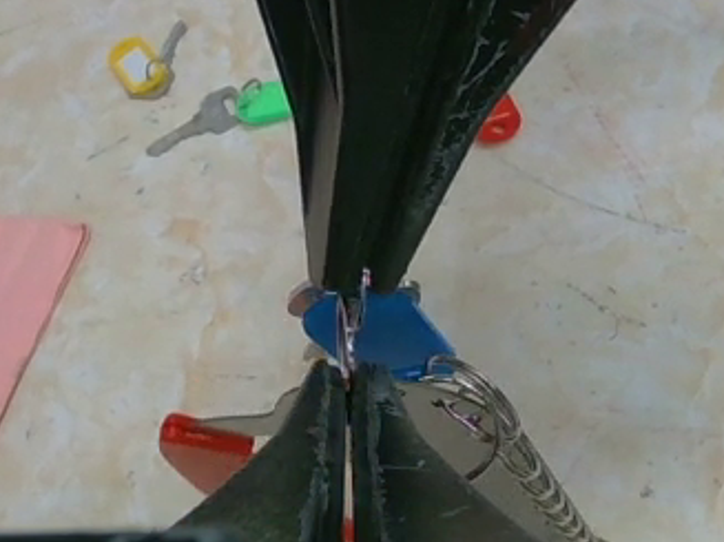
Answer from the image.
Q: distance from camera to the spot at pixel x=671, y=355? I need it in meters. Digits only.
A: 0.295
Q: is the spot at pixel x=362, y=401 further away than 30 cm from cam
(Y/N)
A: N
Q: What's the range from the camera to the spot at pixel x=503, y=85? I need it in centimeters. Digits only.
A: 11.5
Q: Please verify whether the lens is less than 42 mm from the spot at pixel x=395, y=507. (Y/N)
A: N
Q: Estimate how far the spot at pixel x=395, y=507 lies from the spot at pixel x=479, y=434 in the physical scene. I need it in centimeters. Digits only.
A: 8.8
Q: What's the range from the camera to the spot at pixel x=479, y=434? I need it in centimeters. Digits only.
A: 17.3
